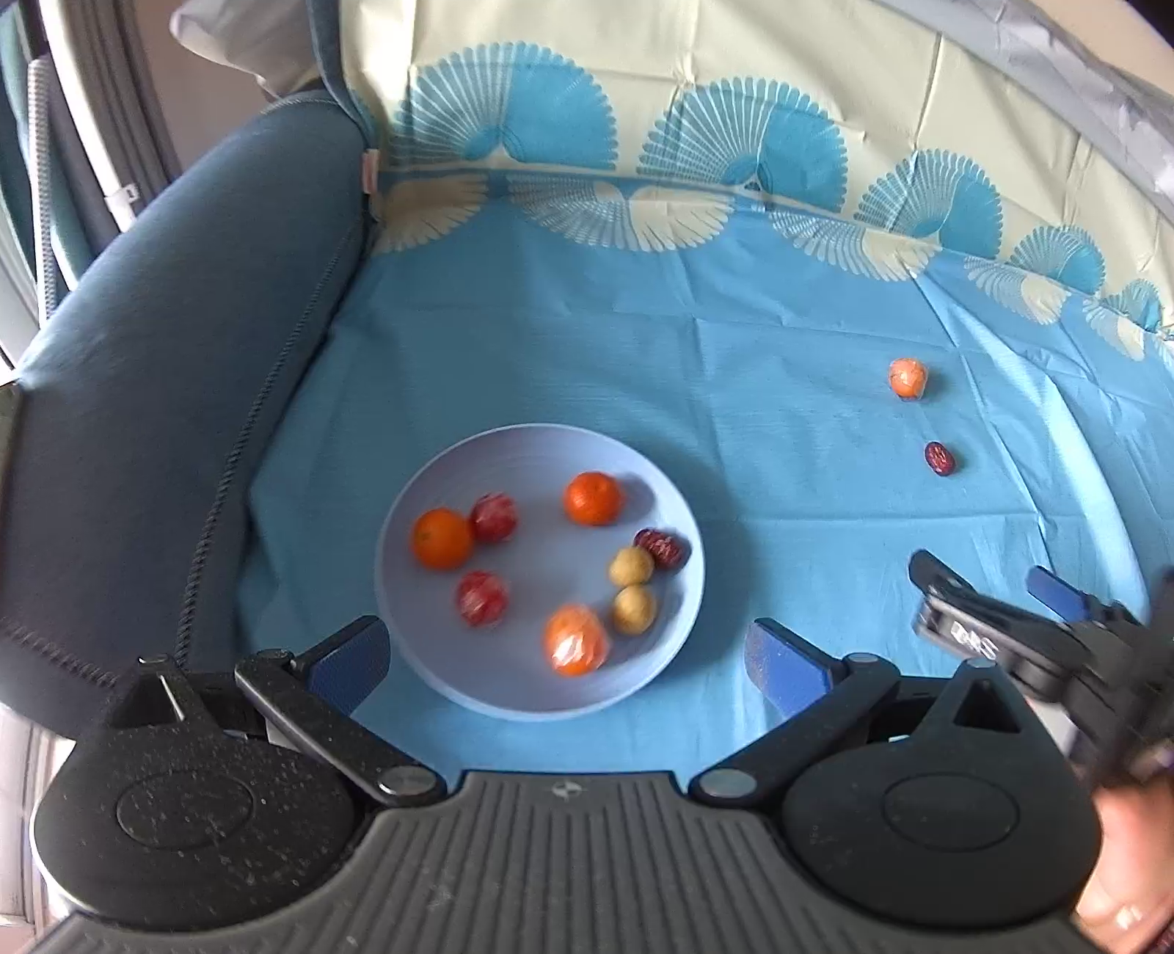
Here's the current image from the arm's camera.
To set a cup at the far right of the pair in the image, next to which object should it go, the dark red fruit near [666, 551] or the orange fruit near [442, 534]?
The dark red fruit

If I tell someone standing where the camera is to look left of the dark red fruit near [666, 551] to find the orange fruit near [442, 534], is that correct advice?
Yes

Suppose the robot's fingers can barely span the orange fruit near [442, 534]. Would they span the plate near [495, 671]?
No

